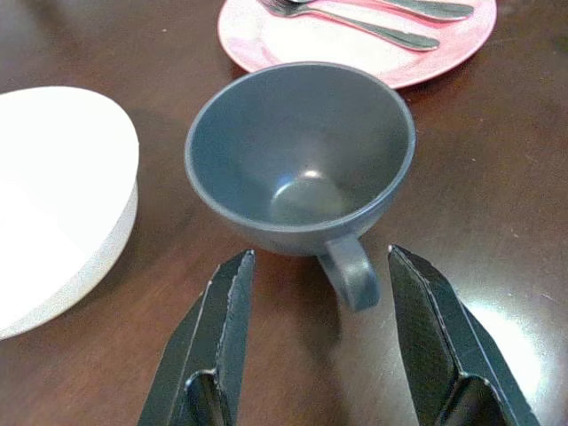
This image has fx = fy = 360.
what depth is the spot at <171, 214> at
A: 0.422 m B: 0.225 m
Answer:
B
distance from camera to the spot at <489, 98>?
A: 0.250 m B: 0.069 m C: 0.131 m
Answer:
A
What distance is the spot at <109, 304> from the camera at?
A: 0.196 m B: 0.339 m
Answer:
A
